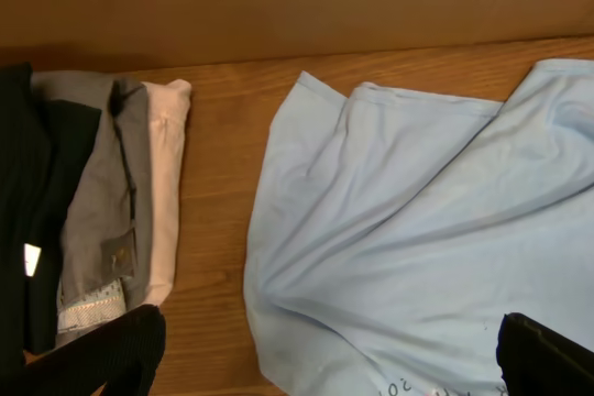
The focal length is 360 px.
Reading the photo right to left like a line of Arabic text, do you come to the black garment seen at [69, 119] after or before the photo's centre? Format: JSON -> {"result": "after"}
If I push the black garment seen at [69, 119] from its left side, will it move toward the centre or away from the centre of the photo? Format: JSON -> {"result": "toward the centre"}
